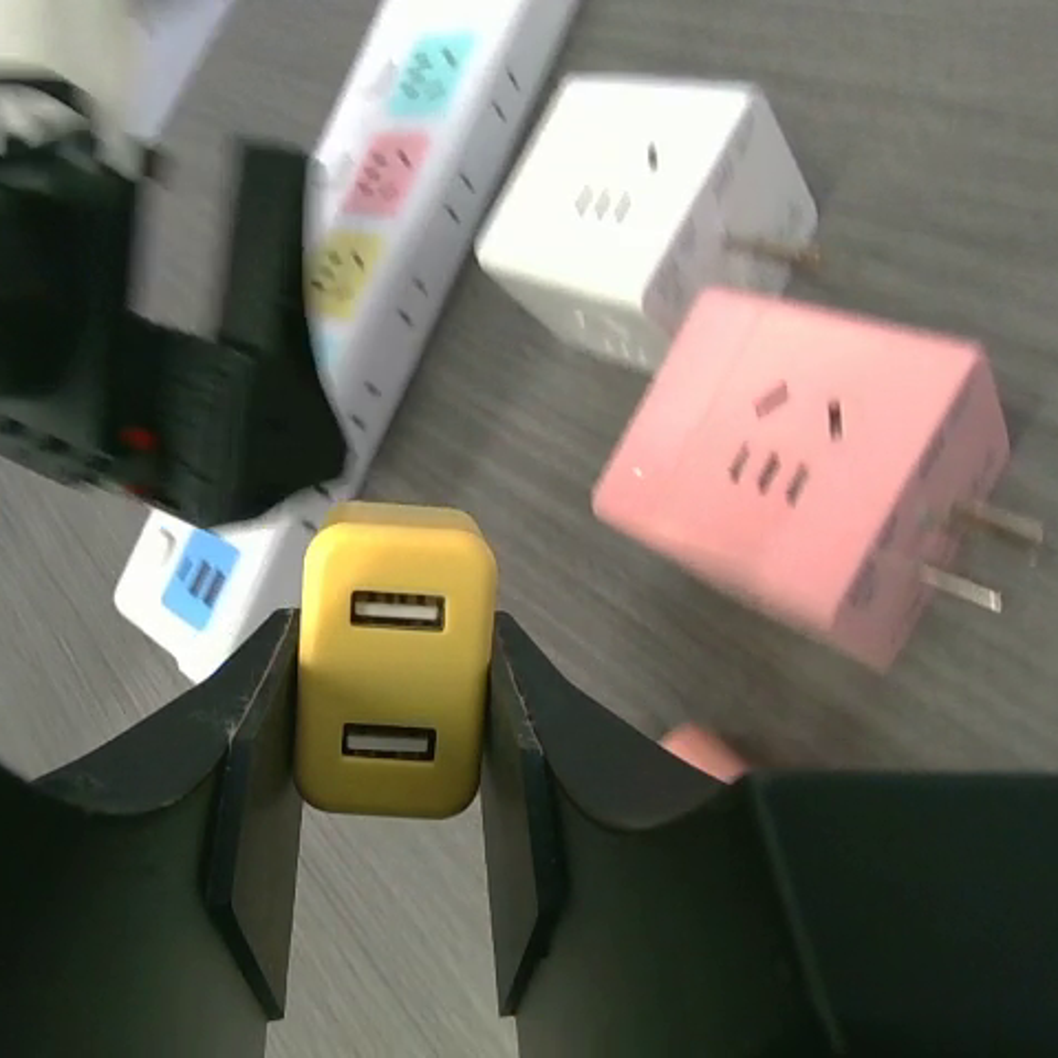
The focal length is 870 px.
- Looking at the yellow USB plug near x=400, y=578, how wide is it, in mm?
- Around 24 mm
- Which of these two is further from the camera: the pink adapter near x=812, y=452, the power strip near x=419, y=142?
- The power strip
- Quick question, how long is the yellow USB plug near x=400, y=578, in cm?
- Around 4.2 cm
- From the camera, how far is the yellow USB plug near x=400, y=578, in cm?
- Around 11.2 cm
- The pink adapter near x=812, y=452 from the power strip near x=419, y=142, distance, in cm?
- Around 21.3 cm
